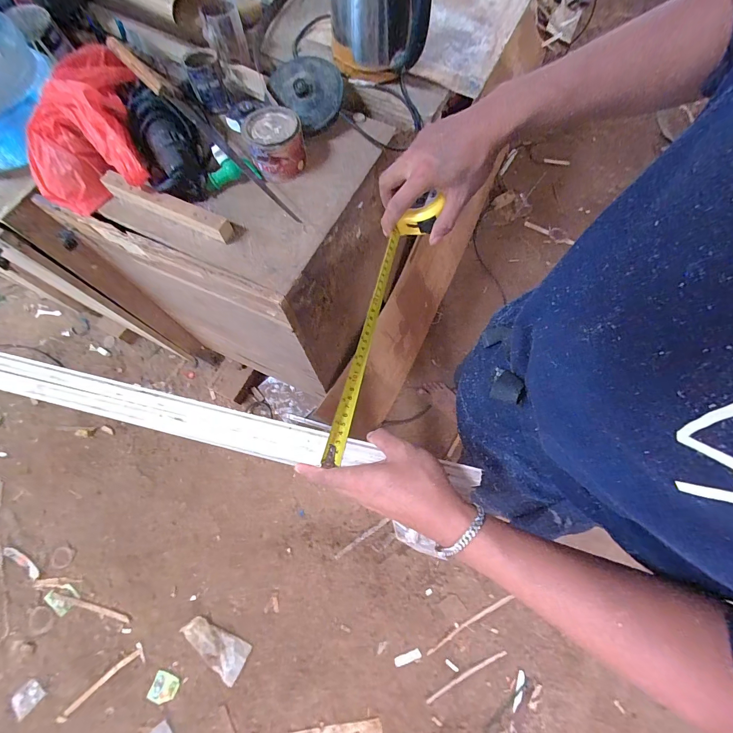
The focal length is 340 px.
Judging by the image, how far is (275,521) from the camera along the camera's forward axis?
4.001 ft

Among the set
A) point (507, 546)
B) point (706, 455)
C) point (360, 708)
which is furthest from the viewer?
point (360, 708)

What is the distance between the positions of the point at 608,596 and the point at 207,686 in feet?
4.477

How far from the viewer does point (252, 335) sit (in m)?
0.827

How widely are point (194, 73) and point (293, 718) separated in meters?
1.698

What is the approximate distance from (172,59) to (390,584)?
160.8cm

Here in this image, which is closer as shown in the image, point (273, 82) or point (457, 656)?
point (273, 82)

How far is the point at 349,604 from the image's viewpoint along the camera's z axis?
1155 millimetres

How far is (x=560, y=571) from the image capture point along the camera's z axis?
266 mm

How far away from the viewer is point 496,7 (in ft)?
2.574

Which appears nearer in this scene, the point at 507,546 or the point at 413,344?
the point at 507,546

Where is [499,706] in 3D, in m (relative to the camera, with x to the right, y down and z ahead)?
(0.424, 1.084, 1.084)

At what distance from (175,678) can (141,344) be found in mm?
1173

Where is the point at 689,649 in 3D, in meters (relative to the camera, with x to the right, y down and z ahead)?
(0.219, 0.192, 0.231)

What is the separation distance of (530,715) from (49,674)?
61.15 inches

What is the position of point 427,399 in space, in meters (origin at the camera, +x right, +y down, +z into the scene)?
(0.238, 0.128, 1.333)

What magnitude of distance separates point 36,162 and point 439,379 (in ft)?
4.104

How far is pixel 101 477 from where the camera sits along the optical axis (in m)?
1.293

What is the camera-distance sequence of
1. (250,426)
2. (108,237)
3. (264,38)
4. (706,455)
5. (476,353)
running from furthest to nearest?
1. (264,38)
2. (108,237)
3. (476,353)
4. (250,426)
5. (706,455)

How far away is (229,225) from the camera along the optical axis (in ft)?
1.912

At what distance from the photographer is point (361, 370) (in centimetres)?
38.8

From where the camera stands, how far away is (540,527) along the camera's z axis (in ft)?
1.367
